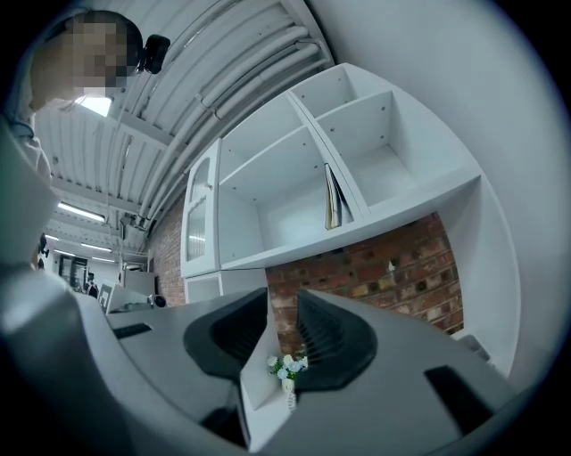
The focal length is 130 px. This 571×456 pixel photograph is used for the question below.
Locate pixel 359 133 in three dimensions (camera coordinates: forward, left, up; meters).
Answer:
(0.371, -0.256, 0.311)

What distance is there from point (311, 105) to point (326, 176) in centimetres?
51.0

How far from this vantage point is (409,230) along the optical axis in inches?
15.28

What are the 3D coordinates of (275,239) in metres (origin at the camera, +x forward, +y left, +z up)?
(0.599, 0.041, -0.065)

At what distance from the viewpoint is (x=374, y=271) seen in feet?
1.392

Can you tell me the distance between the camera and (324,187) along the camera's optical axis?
0.527 metres

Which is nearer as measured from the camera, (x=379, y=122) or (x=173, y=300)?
(x=379, y=122)

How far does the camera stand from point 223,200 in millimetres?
495

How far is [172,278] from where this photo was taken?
1284mm

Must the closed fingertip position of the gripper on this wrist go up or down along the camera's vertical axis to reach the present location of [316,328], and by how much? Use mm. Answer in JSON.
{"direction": "down", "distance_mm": 19}

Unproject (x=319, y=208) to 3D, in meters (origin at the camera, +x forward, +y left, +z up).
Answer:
(0.521, -0.140, 0.063)

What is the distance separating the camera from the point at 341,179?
0.255 m

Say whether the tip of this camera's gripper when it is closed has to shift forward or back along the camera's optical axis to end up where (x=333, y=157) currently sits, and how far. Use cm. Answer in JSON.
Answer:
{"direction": "forward", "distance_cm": 16.7}

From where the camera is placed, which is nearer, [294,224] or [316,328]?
[316,328]

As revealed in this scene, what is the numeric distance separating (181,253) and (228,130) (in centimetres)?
119.1

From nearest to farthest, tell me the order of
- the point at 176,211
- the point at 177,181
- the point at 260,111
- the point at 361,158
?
the point at 361,158, the point at 260,111, the point at 177,181, the point at 176,211

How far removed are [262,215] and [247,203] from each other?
0.097 meters

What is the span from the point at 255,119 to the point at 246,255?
2.054ft

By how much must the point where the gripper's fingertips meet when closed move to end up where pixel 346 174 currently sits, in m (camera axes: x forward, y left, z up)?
(0.145, -0.134, 0.156)

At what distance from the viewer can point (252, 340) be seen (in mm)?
76

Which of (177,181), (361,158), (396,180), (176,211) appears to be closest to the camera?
(396,180)

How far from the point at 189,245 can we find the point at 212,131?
45.97 inches

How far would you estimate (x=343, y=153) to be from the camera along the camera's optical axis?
453 mm

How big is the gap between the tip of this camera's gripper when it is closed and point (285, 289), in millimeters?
532

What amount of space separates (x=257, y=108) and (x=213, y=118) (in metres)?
0.398

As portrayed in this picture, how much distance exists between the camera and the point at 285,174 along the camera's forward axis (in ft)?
1.689

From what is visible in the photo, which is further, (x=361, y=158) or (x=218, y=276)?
(x=361, y=158)
